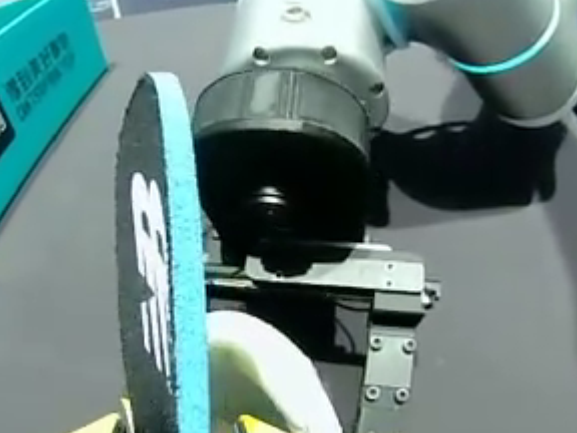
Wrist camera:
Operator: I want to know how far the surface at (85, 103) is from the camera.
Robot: 46.5 cm
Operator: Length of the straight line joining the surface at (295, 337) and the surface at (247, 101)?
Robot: 15.1 cm
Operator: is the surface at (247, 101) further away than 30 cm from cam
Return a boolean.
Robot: false
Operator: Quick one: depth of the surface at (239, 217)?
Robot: 15.7 cm
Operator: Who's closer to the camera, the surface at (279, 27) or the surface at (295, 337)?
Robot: the surface at (279, 27)
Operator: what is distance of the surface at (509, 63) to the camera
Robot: 22.3 cm
